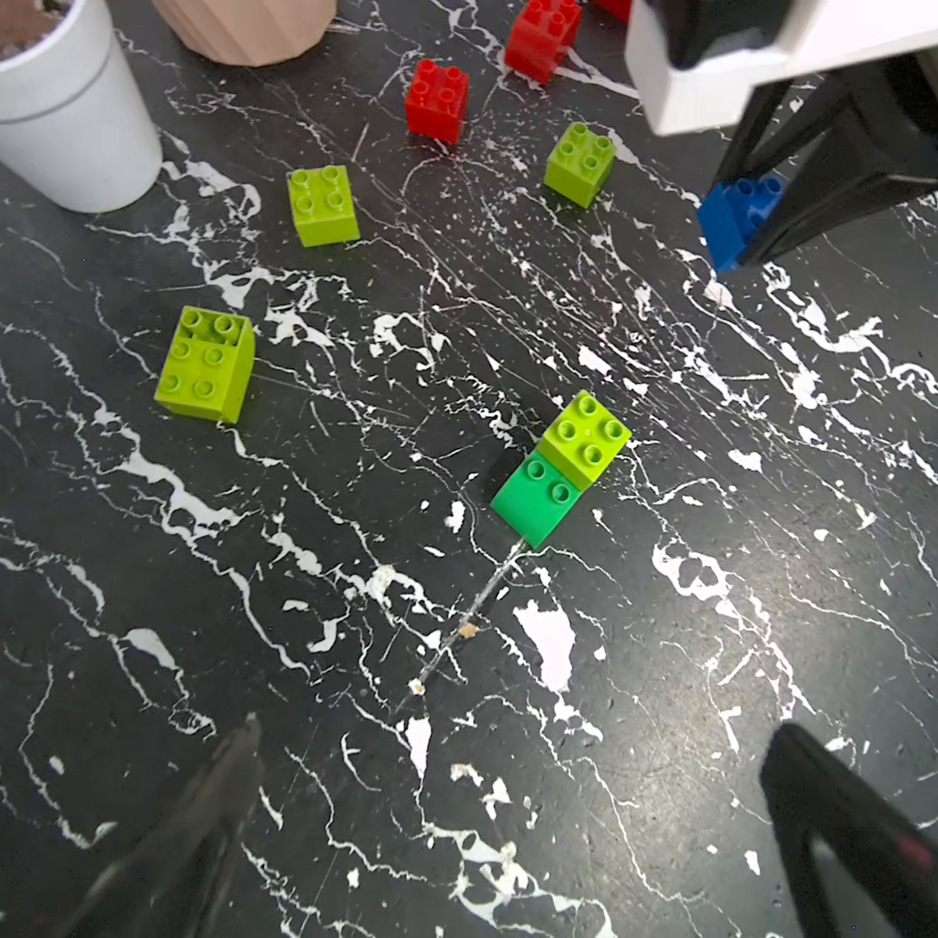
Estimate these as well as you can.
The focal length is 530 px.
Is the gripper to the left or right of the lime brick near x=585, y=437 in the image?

left

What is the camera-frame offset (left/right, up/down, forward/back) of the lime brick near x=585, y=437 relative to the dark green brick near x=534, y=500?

right by 0.9 in, up by 1.1 in and back by 0.4 in

